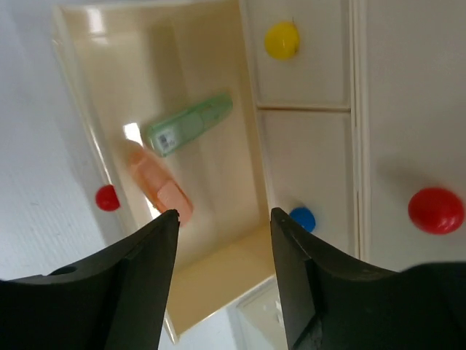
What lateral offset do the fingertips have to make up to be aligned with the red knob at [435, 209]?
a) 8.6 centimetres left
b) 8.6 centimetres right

b

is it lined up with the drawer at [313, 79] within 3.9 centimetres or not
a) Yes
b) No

b

